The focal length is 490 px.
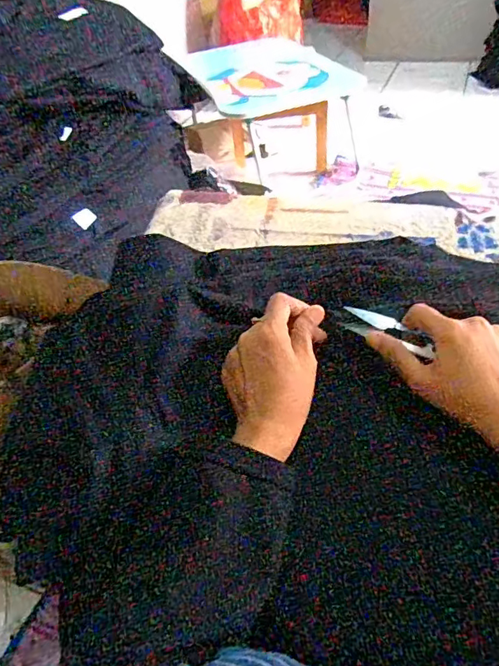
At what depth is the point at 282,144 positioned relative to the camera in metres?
1.54

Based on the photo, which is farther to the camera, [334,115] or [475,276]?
[334,115]

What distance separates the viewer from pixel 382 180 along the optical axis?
1327 mm

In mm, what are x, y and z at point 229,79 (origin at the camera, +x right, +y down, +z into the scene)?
(-54, -676, 1318)

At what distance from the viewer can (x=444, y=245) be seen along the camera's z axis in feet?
1.74

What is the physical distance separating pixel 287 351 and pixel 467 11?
6.761ft

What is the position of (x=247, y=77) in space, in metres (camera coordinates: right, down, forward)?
(-0.004, -0.655, 1.264)

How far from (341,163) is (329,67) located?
0.24m

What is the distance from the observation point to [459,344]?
37.1 centimetres

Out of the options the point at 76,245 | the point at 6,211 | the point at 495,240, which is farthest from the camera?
the point at 76,245

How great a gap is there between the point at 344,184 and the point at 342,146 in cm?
9.8

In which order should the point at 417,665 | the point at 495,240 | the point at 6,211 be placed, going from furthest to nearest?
the point at 6,211 > the point at 495,240 > the point at 417,665

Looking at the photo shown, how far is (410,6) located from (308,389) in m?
2.15

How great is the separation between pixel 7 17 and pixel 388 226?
71.6 centimetres

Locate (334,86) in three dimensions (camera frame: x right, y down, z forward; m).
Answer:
(0.214, -0.619, 1.241)

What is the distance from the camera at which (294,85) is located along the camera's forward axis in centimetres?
125.6

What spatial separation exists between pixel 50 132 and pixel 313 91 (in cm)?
69.7

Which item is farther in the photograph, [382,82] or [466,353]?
[382,82]

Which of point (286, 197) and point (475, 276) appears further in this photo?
point (286, 197)

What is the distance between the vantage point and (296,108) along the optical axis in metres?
1.23

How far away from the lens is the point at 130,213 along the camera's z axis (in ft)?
3.09

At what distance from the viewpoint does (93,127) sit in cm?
89.1

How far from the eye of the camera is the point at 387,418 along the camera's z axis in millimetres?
398
